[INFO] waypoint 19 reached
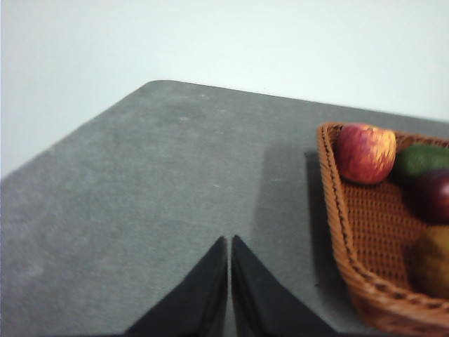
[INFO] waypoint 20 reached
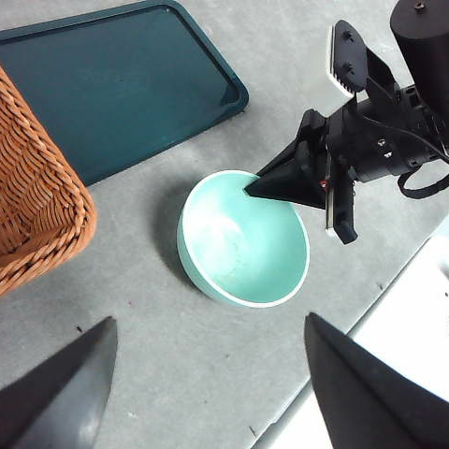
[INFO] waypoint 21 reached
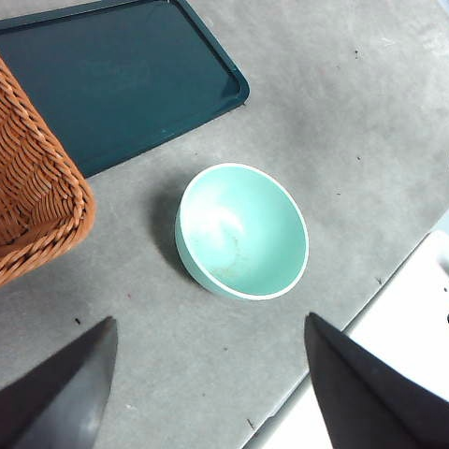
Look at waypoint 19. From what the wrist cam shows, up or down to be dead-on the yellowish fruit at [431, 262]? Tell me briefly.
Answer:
Down, in its own frame.
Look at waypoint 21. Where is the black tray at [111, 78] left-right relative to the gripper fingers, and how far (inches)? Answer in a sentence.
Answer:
That's 3.9 inches to the left.
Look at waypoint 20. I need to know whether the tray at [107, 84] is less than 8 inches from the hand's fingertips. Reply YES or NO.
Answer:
NO
